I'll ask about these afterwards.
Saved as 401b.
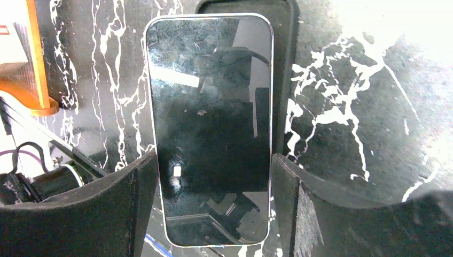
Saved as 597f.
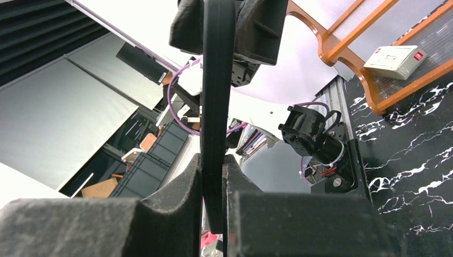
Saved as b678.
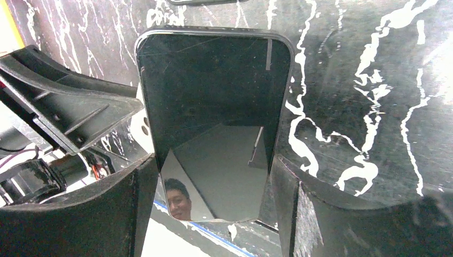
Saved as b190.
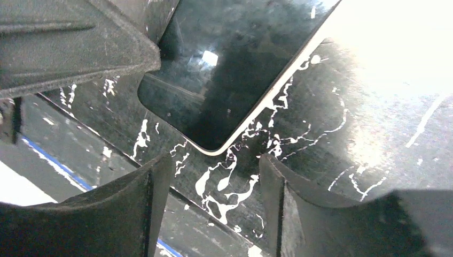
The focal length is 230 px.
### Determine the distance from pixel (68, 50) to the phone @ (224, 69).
0.085 m

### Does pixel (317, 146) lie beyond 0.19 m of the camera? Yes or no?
No

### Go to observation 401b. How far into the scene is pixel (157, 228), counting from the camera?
0.320 m

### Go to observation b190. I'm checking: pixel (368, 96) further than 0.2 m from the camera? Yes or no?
No

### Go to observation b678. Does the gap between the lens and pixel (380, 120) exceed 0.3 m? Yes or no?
No

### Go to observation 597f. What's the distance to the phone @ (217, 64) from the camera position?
0.091 m

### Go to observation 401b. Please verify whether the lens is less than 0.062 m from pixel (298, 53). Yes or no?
No

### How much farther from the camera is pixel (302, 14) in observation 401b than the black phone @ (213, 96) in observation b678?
0.028 m

